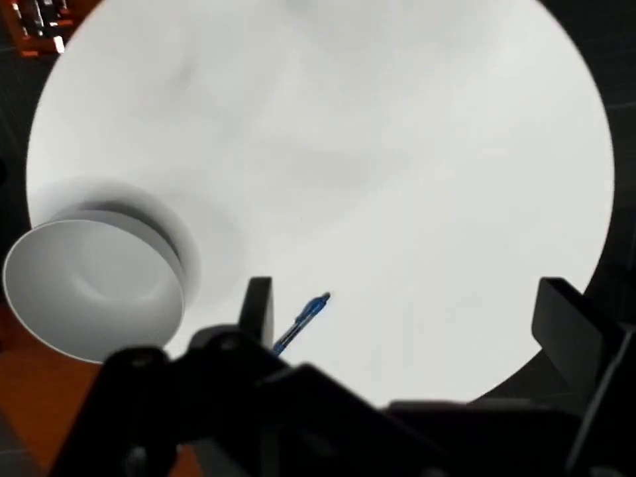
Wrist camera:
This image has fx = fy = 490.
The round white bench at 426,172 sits 49 cm from the camera.
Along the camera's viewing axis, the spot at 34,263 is 49 cm out.
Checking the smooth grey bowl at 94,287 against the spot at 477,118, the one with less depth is the spot at 477,118.
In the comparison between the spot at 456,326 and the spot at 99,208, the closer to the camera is the spot at 99,208.
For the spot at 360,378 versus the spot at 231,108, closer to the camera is the spot at 231,108.
